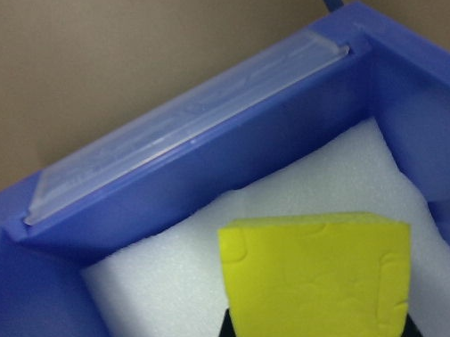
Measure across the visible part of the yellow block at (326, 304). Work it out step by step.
Actual size ≈ 5.5 cm
Edges: (229, 304), (407, 304)
Size in the image = 407 - 229 = 178 px
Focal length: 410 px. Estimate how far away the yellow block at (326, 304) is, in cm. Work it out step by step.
Distance = focal length · actual size / size in the image = 410 · 5.5 / 178 = 12.7 cm
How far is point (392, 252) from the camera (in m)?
0.125
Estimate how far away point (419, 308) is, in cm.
20.5
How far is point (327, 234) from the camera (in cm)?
12.5
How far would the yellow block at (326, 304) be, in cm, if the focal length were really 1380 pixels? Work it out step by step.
Distance = focal length · actual size / size in the image = 1380 · 5.5 / 178 = 42.6 cm
